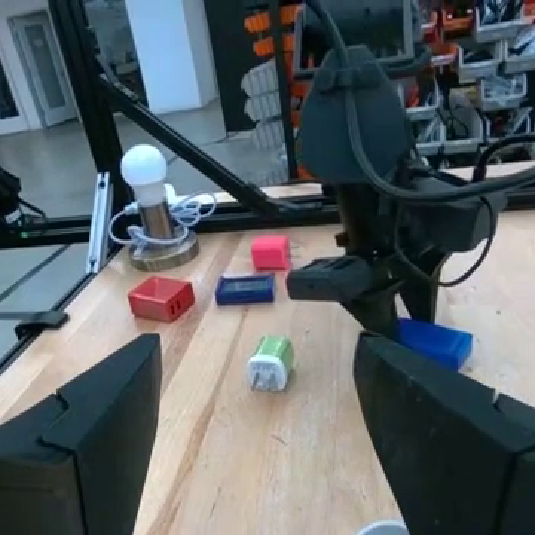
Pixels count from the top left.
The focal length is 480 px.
The red block @ (164, 296) measures 0.066 m across.
